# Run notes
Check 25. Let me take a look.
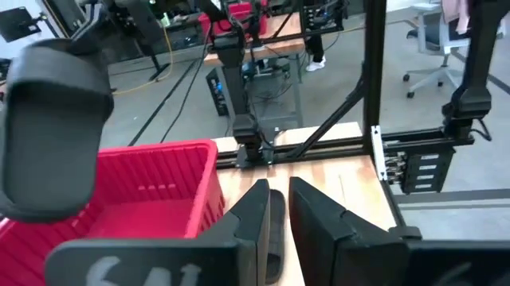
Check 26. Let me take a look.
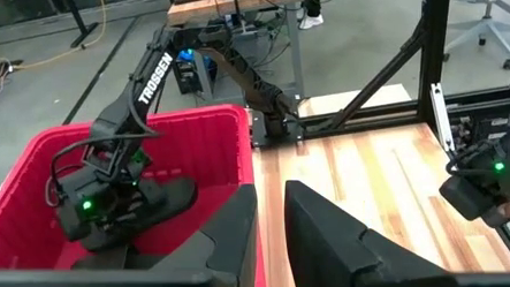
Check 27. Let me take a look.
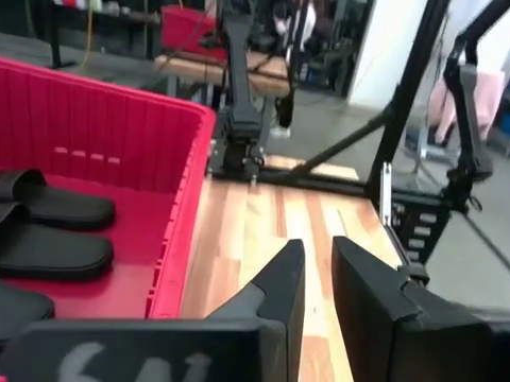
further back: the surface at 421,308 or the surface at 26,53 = the surface at 26,53
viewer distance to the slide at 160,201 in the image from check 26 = 2.3ft
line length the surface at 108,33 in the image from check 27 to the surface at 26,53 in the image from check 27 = 3.2ft
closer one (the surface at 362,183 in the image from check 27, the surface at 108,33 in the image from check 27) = the surface at 362,183 in the image from check 27
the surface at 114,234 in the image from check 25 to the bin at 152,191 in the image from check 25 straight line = 0.5ft
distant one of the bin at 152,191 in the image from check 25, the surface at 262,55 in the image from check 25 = the surface at 262,55 in the image from check 25
